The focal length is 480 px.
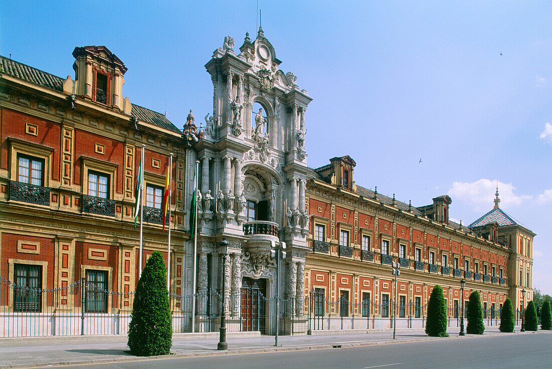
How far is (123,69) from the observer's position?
906 inches

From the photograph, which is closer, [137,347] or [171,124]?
[137,347]

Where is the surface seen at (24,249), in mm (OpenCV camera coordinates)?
(-9686, 2516, 18609)

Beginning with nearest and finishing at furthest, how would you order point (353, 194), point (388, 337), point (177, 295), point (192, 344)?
1. point (192, 344)
2. point (177, 295)
3. point (388, 337)
4. point (353, 194)

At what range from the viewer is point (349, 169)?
34.6 m

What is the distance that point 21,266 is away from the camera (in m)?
18.5

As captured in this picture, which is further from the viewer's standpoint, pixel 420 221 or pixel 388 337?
pixel 420 221

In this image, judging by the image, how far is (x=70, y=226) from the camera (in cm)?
1997

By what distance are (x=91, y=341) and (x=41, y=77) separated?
11584 mm

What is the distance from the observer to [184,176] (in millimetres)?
24562

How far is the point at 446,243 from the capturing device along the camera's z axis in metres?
45.2

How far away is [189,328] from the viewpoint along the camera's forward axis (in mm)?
23016

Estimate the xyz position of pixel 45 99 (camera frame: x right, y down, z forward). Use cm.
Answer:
(-941, -346, 1969)

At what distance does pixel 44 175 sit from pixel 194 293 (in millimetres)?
8521

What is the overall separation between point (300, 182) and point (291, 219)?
232cm

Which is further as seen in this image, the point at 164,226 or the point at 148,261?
the point at 164,226

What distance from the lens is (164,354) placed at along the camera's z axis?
574 inches

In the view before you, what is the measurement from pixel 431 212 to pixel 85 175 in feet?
114

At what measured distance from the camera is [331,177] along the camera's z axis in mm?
33406

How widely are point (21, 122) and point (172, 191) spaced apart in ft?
24.4

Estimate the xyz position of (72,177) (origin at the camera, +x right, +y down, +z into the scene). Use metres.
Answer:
(-8.59, -0.28, 20.36)

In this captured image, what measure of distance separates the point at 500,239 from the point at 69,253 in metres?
53.4

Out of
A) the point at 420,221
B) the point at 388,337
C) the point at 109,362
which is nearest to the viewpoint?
the point at 109,362
